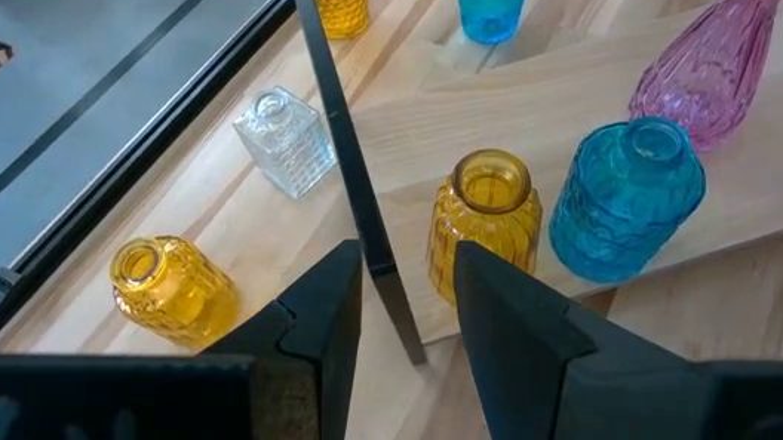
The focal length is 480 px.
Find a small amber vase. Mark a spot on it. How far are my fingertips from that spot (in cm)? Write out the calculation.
Where the fingertips would meet: pixel (415, 263), depth ≈ 11.0 cm
Small amber vase: pixel (488, 209), depth ≈ 21.9 cm
Ahead = object depth − fingertip depth = 21.9 − 11.0 = 10.9 cm
Right of the fingertips ≈ 4.3 cm
Down from the fingertips ≈ -0.5 cm
Total distance = √(ahead² + right² + down²) = √(10.9² + 4.3² + (-0.5)²) = 11.7 cm
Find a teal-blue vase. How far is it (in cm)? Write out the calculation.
Position in the image: (632, 190)
Edges: (576, 154), (669, 237)
Size in the image = √((669 − 576)² + (237 − 154)²) = 125 px
Actual size ≈ 6.2 cm
Distance = focal length × actual size / size in the image = 480 × 6.2 / 125 = 23.8 cm
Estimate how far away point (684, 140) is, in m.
0.225
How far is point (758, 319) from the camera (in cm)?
31.6
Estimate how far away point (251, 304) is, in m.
0.374
